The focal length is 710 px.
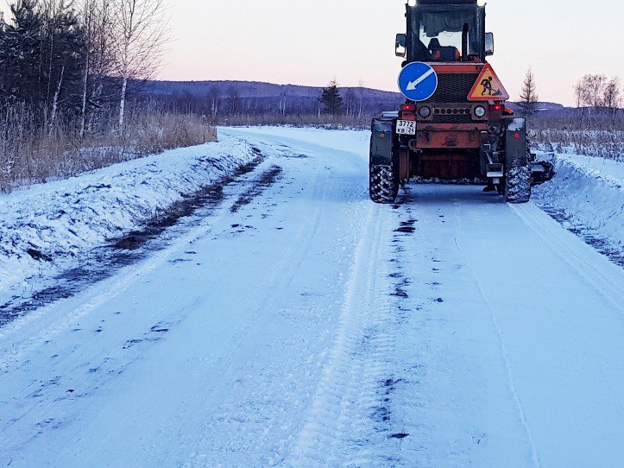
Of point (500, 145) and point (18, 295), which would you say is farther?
point (500, 145)

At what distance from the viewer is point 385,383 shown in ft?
14.5

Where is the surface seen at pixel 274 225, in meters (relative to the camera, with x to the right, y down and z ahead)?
(-0.51, -0.13, 10.17)

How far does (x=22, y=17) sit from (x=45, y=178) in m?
24.6

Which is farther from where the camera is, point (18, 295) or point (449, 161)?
point (449, 161)

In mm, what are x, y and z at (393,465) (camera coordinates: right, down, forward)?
(389, 1088, 3437)

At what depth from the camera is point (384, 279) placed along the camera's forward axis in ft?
23.0

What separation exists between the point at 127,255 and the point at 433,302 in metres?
3.89

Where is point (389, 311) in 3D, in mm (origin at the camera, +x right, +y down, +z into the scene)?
(647, 631, 5915)

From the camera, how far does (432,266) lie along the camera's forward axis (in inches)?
298

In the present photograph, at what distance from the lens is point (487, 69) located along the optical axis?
12.3m

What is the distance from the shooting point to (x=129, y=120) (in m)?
29.4

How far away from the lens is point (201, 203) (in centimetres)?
1267

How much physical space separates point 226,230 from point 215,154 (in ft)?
34.7

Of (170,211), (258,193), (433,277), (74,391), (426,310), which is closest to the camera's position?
(74,391)

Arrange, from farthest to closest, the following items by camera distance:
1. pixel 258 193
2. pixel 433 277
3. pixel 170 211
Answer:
pixel 258 193 > pixel 170 211 > pixel 433 277

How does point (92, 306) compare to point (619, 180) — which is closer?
point (92, 306)

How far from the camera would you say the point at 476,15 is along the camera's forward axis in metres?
13.4

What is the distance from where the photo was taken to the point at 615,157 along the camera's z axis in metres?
18.8

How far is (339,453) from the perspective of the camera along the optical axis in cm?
357

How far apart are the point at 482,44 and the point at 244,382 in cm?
1056

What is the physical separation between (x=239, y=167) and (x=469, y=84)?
8989 millimetres

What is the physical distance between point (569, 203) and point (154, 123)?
17763 mm
